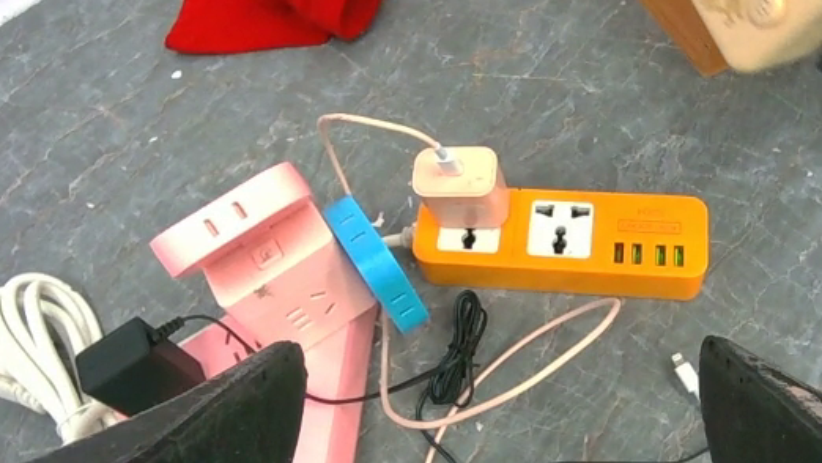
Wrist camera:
**Question:** State whether the cream cube socket at (462, 196) lies to the right or left of the plug at (133, 369) as seen in the image.
Options: left | right
**Answer:** right

**Question:** In the wrist camera image, does the orange socket strip at (583, 243) need to be moved right or left to be at the plug at (133, 369)?
Options: left | right
**Answer:** left

**Question:** Up or down in the image: which way must the plug at (133, 369) move to reach the orange socket strip at (583, 243)?
Options: up | down
**Answer:** up

**Question:** If someone slid the cream cube socket at (462, 196) over to the plug at (133, 369), would it travel up or down in the frame?
Options: up | down
**Answer:** down

